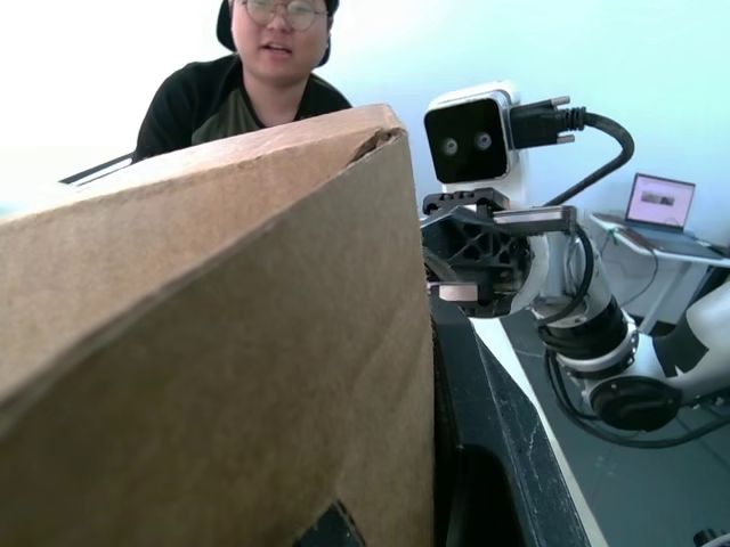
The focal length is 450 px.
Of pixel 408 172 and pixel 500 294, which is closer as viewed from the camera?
pixel 408 172

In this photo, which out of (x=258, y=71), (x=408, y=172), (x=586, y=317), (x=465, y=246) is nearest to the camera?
(x=408, y=172)

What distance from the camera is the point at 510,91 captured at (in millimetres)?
218

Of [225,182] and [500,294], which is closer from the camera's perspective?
[225,182]

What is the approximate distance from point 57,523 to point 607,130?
0.25 metres

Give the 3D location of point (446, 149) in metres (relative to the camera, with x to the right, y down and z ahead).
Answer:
(0.041, -0.062, 0.228)

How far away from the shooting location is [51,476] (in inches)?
1.35

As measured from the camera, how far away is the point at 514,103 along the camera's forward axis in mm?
220

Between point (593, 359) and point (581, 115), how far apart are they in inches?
8.51

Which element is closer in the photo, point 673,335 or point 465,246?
point 465,246

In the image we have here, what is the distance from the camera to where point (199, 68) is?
2.999 ft

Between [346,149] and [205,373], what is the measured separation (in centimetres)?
3.6

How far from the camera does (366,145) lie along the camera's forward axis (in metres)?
0.06

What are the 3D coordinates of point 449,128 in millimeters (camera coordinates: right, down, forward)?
(42, -72, 224)

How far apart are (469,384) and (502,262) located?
147 millimetres

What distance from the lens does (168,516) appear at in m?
0.04

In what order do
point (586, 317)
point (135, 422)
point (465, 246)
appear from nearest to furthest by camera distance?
1. point (135, 422)
2. point (465, 246)
3. point (586, 317)

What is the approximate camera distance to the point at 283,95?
905mm

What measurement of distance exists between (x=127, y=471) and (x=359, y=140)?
4.8 cm

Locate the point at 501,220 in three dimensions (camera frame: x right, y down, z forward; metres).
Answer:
(0.060, -0.023, 0.200)

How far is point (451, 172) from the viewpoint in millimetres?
230

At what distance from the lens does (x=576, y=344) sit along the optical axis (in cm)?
34.4
